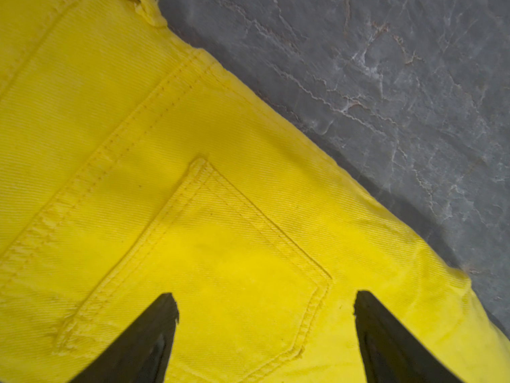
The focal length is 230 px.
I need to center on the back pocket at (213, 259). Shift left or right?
Left.
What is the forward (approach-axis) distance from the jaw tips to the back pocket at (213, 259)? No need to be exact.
Approx. 0.04 m.
